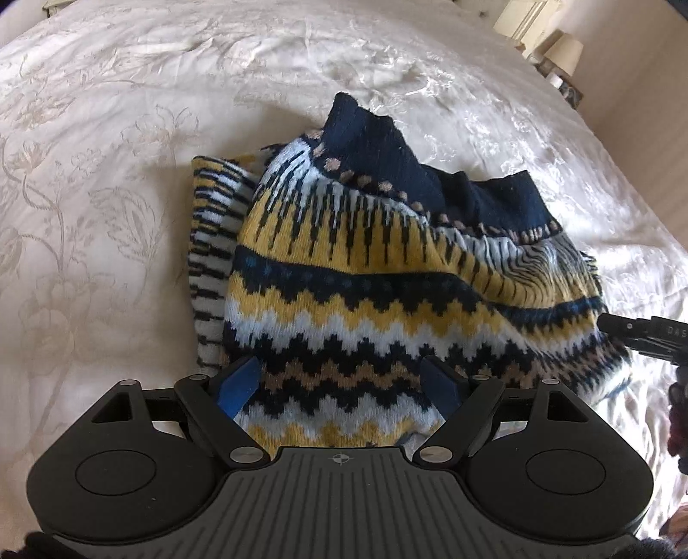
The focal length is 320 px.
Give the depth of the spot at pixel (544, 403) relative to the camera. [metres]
Approximately 0.072 metres.
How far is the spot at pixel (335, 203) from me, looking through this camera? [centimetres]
Approximately 20.1 centimetres.
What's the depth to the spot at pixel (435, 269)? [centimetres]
Approximately 19.0 centimetres.
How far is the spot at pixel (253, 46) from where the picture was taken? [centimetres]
Approximately 31.5 centimetres.
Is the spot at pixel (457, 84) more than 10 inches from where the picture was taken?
Yes.
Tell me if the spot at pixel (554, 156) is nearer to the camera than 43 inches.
Yes.
